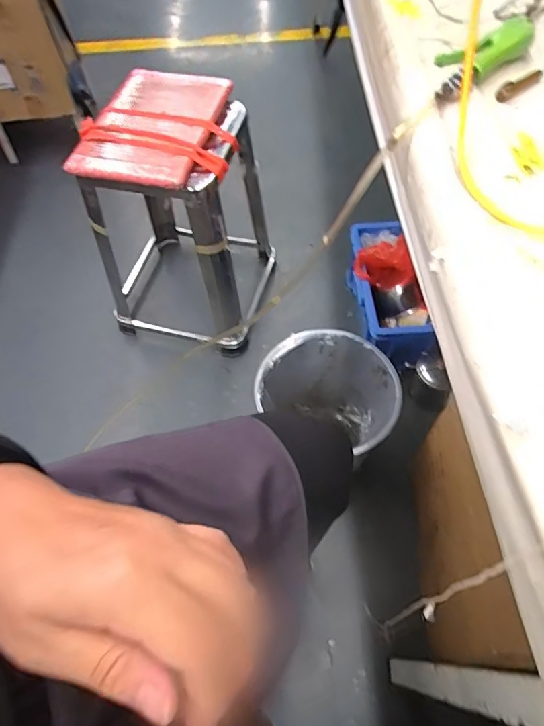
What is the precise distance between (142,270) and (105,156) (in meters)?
0.510

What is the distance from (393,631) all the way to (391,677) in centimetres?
7.6

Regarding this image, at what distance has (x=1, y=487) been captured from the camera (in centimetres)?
21.4

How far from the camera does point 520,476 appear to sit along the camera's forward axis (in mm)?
301

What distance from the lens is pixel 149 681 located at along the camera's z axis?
16.9 centimetres

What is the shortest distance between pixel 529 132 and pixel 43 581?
1.876ft

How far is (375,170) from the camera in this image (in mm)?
527

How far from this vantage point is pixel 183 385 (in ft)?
4.568

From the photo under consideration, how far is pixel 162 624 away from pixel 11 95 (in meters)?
1.987

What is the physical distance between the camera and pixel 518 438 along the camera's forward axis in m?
0.313

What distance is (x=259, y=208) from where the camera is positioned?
1.277m

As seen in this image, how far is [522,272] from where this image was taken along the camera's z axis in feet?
1.268

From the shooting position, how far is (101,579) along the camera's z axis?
0.573ft

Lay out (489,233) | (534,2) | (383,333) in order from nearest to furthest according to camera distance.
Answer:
(489,233), (534,2), (383,333)

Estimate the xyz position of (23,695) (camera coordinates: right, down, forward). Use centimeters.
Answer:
(-14.8, 19.7, 27.1)

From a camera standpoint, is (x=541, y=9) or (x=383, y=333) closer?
(x=541, y=9)

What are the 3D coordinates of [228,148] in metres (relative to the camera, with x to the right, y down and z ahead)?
(-0.091, -0.437, 0.985)

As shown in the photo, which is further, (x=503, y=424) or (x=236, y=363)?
(x=236, y=363)

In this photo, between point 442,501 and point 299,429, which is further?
point 442,501

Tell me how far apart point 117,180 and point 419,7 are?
22.74 inches

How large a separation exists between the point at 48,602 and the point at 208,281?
1117 millimetres

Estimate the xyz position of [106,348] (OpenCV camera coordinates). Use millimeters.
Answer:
(-513, -44, 1460)

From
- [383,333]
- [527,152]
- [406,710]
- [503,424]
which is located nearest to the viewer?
[503,424]
